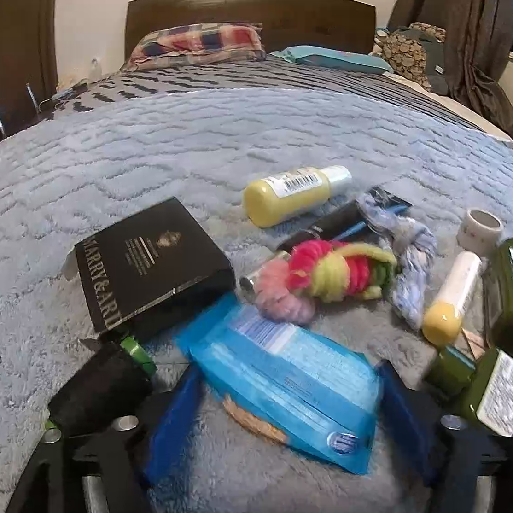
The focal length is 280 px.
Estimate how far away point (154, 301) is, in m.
0.110
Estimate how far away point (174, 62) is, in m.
0.860
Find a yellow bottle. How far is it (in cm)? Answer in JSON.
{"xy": [290, 192], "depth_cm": 16.3}
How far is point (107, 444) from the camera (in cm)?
5.7
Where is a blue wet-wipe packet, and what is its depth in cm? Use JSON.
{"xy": [290, 379], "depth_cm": 10.3}
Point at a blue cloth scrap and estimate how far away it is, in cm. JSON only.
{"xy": [415, 268], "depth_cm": 14.0}
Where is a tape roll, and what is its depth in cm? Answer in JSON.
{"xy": [481, 227], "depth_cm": 16.2}
